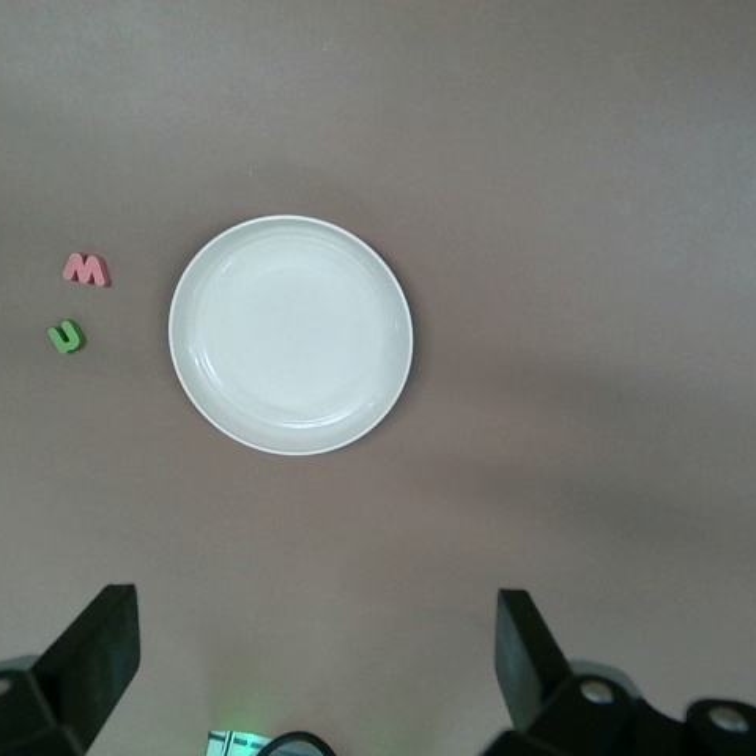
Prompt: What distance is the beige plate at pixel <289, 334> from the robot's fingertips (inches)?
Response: 14.4 in.

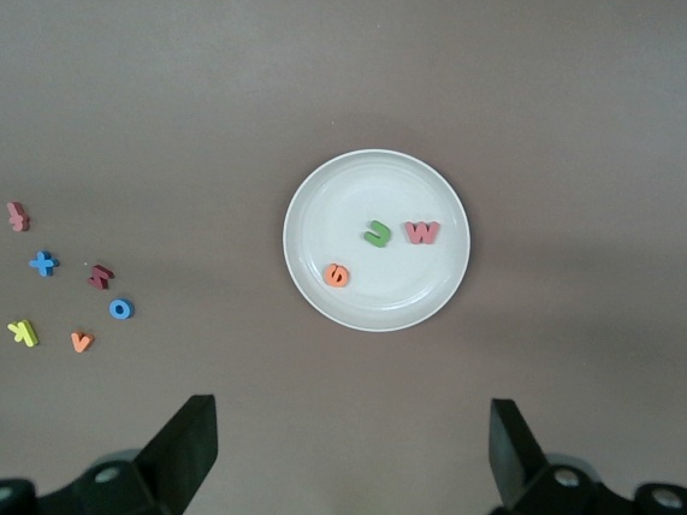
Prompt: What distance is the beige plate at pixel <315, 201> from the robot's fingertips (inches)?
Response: 14.2 in.

